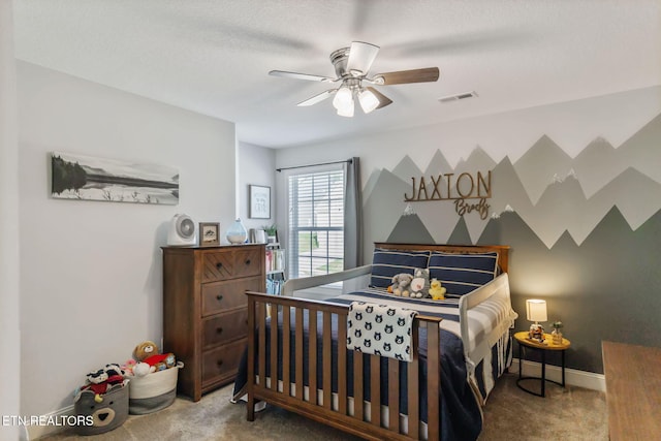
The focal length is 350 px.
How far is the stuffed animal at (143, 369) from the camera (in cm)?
246.3
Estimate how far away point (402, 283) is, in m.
3.18
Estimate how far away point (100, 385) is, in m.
2.34
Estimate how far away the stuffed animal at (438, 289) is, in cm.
299.8
